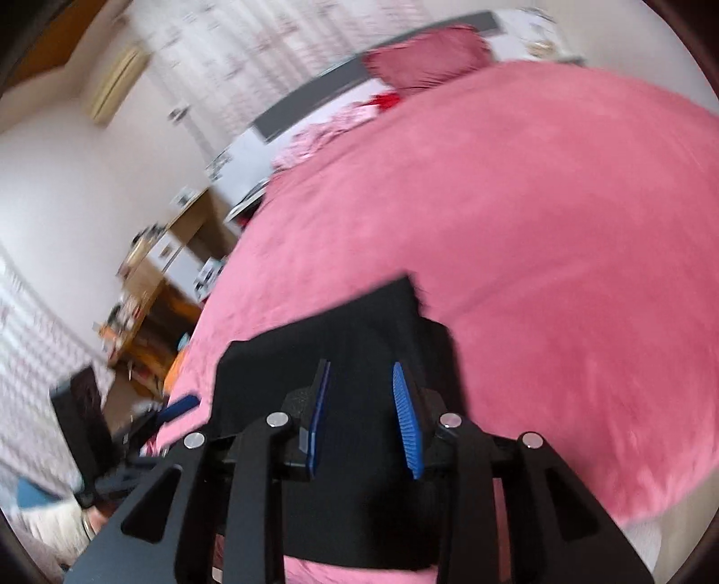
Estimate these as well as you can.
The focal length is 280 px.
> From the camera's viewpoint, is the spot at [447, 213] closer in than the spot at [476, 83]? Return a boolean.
True
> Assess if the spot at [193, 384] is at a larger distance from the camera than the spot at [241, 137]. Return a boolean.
False
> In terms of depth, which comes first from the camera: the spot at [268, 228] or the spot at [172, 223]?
The spot at [268, 228].
